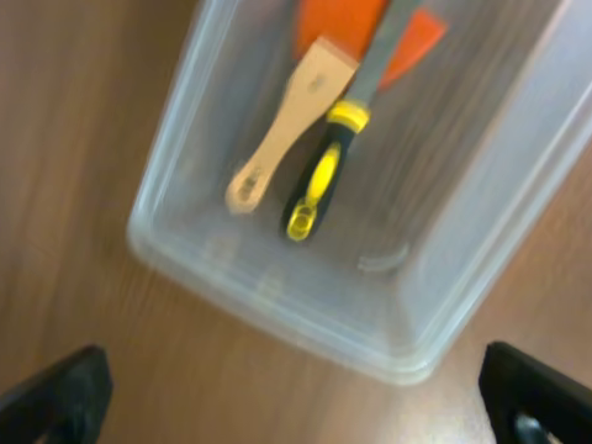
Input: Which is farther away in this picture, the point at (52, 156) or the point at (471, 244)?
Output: The point at (52, 156).
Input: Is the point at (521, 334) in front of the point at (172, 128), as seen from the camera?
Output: Nope.
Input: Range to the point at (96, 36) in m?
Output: Roughly 0.309 m.
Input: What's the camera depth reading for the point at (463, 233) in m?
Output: Roughly 0.294 m.
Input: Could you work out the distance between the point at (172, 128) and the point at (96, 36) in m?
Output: Roughly 0.151 m.
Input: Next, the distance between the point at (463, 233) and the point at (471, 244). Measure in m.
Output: Roughly 0.011 m.
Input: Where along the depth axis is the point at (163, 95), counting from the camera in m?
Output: Roughly 0.311 m.
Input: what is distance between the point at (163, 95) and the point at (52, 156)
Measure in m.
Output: Roughly 0.116 m.
